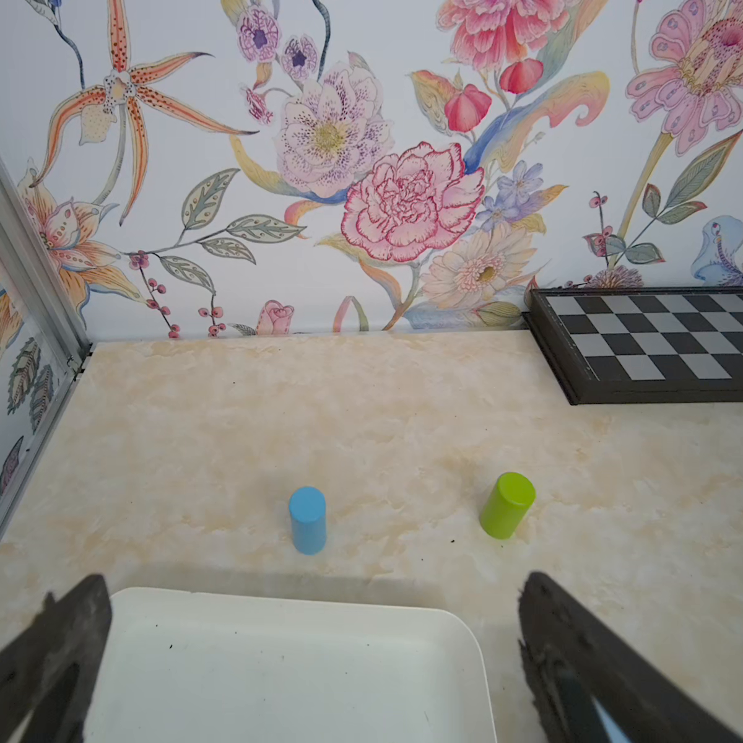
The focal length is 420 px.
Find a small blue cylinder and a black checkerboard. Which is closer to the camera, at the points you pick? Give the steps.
Small blue cylinder: pixel (309, 509), depth ≈ 33.0 cm
Black checkerboard: pixel (730, 344), depth ≈ 47.8 cm
Depths: 33.0 < 47.8
Answer: small blue cylinder
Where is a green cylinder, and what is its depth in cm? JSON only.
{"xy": [511, 499], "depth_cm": 33.3}
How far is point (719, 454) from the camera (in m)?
0.422
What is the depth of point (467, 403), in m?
0.476
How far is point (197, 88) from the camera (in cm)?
39.6
